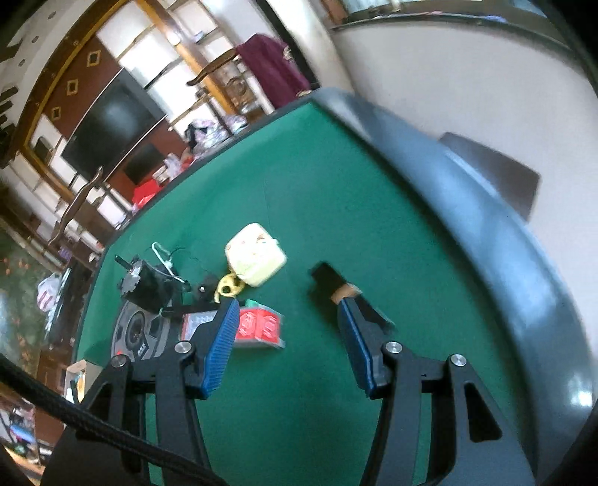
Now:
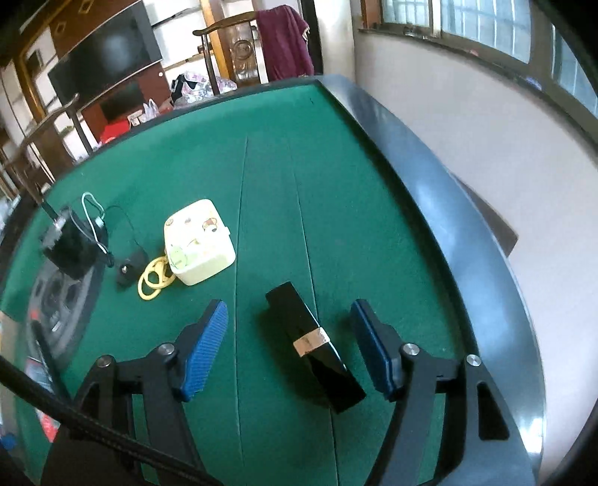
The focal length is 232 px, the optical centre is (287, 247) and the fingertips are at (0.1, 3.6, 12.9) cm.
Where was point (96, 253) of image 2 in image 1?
[172, 286]
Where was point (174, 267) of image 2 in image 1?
[242, 275]
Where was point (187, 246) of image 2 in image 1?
[248, 258]
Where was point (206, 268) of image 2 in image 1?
[266, 271]
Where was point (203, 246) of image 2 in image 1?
[259, 256]
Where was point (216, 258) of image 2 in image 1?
[272, 262]
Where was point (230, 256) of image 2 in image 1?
[281, 258]
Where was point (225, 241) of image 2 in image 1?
[275, 248]
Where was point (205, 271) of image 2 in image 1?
[266, 273]
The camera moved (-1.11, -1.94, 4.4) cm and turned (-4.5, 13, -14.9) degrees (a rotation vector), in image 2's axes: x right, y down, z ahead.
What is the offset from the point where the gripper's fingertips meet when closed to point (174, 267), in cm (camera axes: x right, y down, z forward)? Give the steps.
In image 1: (242, 275)
Lens distortion: small
Corrected for the turn = (242, 275) rotated by (4.5, -13, 14.9) degrees = (181, 238)
Disparity in y = 238 - 267 = -29 px
Pixels from centre = 238 - 247 = -9 px
Depth = (focal length × move down - pixels from centre × move ahead) / disparity = (232 × (-1.94) - (-9) × 4.4) / (-29) = (-450.08 - (-39.6)) / (-29) = -410.48 / (-29) = 14.2 cm
Right of the camera ≈ -7.6 cm
Down from the camera ≈ 1.3 cm
Offset = (right, down, depth) - fingertips = (-7.6, 1.3, 14.2) - (0.1, 3.6, 12.9) = (-7.7, -2.3, 1.3) cm
Between the fingers? no
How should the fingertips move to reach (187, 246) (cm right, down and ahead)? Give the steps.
In image 1: (248, 258)
Lens distortion: small
Corrected for the turn = (248, 258) rotated by (4.5, -13, 14.9) degrees = (192, 222)
Disparity in y = 222 - 246 = -24 px
Pixels from centre = 222 - 247 = -25 px
Depth = (focal length × move down - pixels from centre × move ahead) / disparity = (232 × (-1.94) - (-25) × 4.4) / (-24) = (-450.08 - (-110)) / (-24) = -340.08 / (-24) = 14.2 cm
Right of the camera ≈ -6.5 cm
Down from the camera ≈ -0.1 cm
Offset = (right, down, depth) - fingertips = (-6.5, -0.1, 14.2) - (0.1, 3.6, 12.9) = (-6.6, -3.7, 1.3) cm
Between the fingers? no
